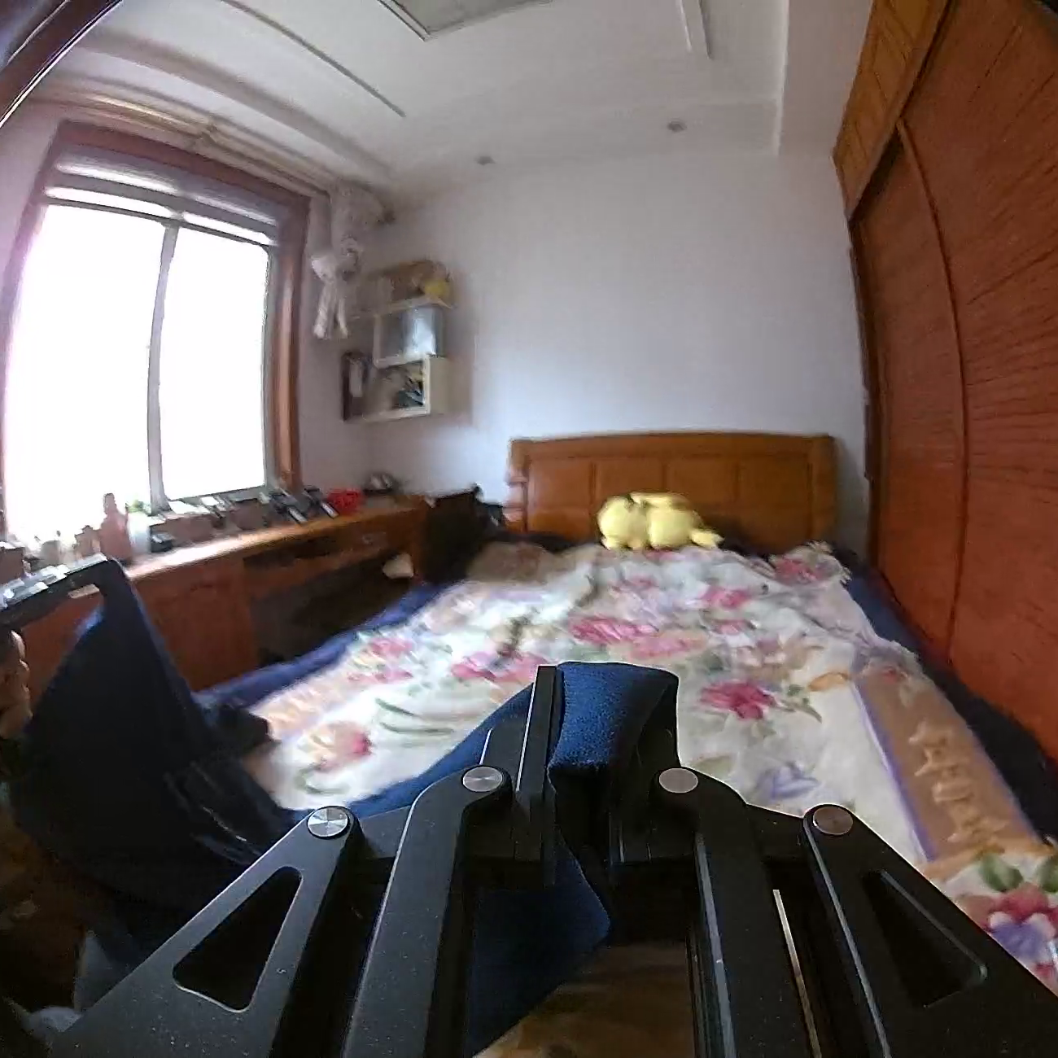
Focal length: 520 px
how far away is the floral bedspread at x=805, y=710 from the camera in this shot
Measure in metres. Format: JSON

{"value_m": 0.69}

Report the depth value at the yellow plush toy at x=642, y=519. Measure in metres. Format: JSON

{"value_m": 1.75}

How long is it, the yellow plush toy at x=642, y=519 in metres? Format: JSON

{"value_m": 0.36}

Grasp planning: width of the yellow plush toy at x=642, y=519 in metres? Format: JSON

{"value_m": 0.19}

Give me the direct distance from the yellow plush toy at x=642, y=519 to the floral bedspread at x=805, y=710. Measure in metres. Format: JSON

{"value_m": 1.12}

